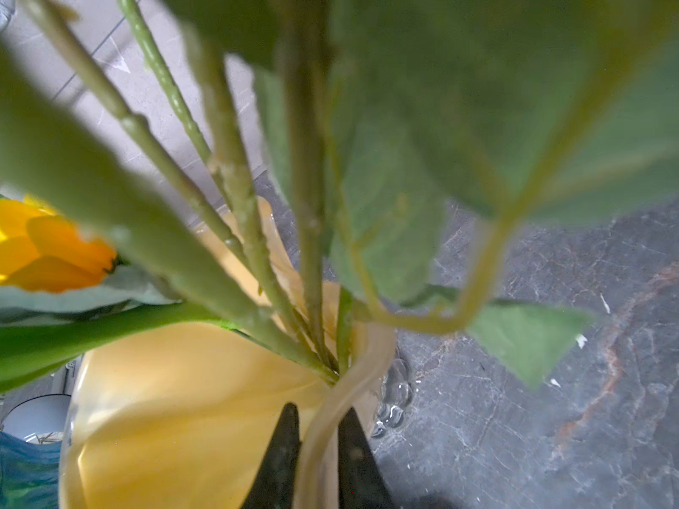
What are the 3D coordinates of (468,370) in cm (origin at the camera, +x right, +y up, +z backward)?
(11.6, -9.8, -26.5)

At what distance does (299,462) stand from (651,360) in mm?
288

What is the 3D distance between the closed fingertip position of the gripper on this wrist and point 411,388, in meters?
0.208

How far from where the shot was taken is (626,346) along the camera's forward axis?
23.2 centimetres

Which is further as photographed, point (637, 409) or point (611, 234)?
point (611, 234)

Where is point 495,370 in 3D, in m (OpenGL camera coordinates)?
(0.135, -0.095, -0.257)

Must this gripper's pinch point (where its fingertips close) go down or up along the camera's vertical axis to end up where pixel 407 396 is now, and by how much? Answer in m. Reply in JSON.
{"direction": "down", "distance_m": 0.076}

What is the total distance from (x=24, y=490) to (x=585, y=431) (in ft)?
1.239

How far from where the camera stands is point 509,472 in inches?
9.19

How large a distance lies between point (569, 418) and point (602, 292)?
0.099 metres

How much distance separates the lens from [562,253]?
10.50 inches

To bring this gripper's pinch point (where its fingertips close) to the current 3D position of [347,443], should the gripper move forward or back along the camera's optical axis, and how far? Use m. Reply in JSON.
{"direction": "back", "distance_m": 0.021}

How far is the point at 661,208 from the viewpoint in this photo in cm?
25.1

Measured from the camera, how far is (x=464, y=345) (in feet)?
0.894

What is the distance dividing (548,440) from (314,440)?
0.247 m

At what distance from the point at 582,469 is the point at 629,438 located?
1.51 inches

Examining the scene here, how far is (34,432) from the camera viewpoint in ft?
1.148

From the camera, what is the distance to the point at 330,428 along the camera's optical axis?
8.0 cm

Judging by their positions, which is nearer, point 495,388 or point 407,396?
point 495,388

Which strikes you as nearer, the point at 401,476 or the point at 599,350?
the point at 599,350

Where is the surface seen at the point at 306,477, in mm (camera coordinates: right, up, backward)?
(-8, -47, -64)

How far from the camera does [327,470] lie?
72mm

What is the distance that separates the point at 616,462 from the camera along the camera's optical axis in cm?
21.5

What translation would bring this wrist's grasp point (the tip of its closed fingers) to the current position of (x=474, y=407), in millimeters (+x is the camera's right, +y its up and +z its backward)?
(121, -74, -160)

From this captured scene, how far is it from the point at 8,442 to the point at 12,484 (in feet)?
0.089
